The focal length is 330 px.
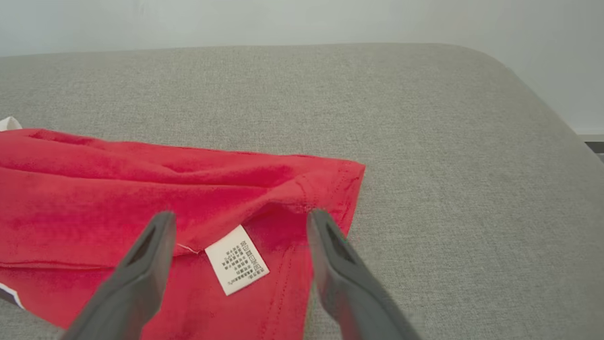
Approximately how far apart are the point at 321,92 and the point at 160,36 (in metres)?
0.359

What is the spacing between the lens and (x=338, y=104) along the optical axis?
0.330m

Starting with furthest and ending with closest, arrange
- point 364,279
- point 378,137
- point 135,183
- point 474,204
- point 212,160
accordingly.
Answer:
point 378,137 → point 474,204 → point 212,160 → point 135,183 → point 364,279

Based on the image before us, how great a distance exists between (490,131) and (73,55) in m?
0.447

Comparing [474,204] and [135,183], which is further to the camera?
[474,204]

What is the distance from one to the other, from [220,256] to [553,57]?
778 millimetres

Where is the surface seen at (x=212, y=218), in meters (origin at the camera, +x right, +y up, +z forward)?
(-0.056, -0.030, 0.200)

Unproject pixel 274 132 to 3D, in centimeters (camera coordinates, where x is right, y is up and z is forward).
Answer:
(-2.4, 3.2, 28.8)

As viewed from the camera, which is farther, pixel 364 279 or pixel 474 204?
pixel 474 204

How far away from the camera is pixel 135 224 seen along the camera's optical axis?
0.623 ft

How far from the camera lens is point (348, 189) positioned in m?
0.243

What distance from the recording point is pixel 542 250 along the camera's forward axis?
247mm

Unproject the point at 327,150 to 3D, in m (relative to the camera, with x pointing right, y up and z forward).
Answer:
(0.020, 0.016, 0.281)

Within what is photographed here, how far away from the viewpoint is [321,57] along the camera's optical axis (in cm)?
40.5

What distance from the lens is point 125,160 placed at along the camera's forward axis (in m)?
0.211

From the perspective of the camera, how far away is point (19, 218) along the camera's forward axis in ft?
0.575

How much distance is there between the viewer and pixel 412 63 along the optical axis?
1.363 feet

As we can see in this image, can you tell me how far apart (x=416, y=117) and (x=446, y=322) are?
192mm

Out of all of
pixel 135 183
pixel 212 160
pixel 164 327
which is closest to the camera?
pixel 164 327

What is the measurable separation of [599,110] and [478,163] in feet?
2.428

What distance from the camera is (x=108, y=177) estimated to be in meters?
0.202

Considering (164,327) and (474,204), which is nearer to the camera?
(164,327)

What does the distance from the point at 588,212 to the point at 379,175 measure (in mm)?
166
